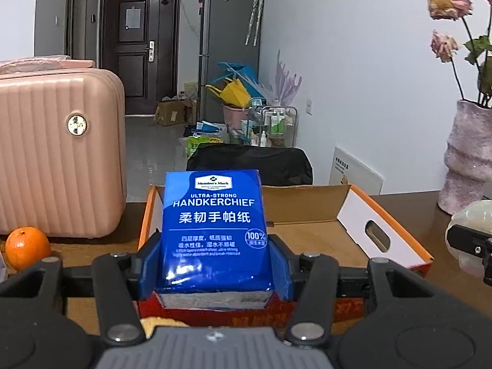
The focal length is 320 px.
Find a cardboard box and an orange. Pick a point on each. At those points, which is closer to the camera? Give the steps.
Cardboard box: at (170, 112), depth ≈ 413.9 cm
Orange: at (27, 245), depth ≈ 33.2 cm
Comparison: 33.2 < 413.9
Closer: orange
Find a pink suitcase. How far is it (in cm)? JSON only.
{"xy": [30, 148], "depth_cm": 35.6}
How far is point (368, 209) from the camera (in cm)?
43.9
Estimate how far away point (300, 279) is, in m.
0.10
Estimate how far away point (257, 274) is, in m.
0.13
